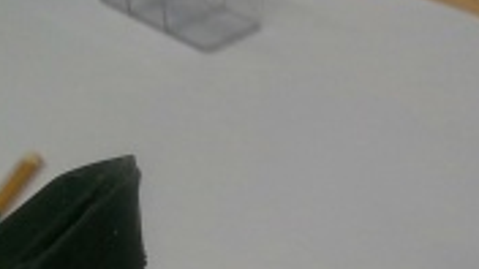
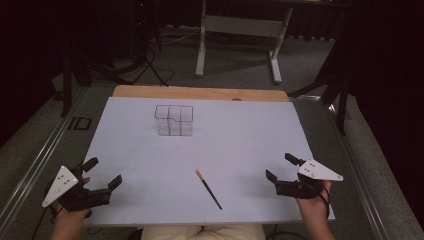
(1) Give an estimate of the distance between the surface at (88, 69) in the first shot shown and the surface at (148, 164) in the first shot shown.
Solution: 110 mm
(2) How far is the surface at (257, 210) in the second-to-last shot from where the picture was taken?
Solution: 292 mm
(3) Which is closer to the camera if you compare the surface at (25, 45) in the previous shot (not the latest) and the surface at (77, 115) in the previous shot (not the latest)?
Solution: the surface at (77, 115) in the previous shot (not the latest)
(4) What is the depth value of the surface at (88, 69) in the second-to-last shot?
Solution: 401 mm
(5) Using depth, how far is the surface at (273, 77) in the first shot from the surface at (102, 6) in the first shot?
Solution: 163 mm
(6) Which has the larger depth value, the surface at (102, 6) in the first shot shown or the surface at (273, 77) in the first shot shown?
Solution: the surface at (102, 6) in the first shot shown
